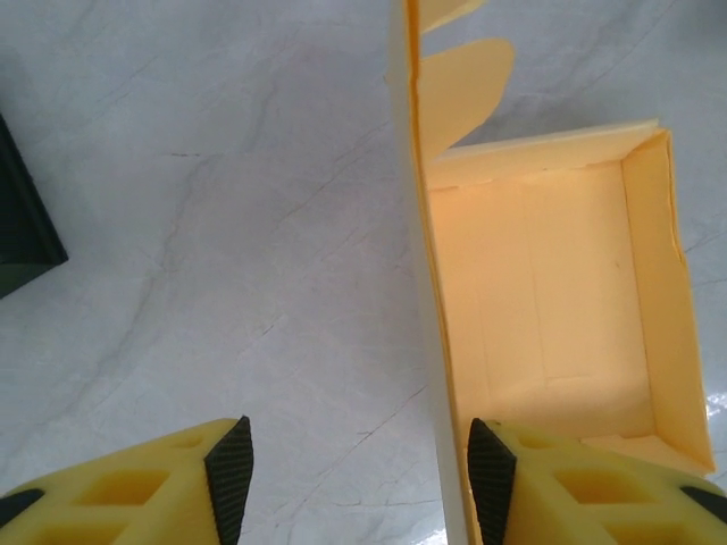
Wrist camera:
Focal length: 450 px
How far is it from the point at [624, 210] over to the point at [150, 119], in meters?

0.269 m

The point at [494, 467] is how far from the camera, in meters?

0.078 m

Estimate the camera's range to the point at [317, 345]. Measure in meters.

0.248 m

How far back from the lens is the point at [215, 375], in meters?

0.257 m

How far into the scene is the point at [150, 119], counting from the camera, in meters?

0.264 m

does the point at [624, 210] sit closer to the lens than the point at [66, 30] does

yes

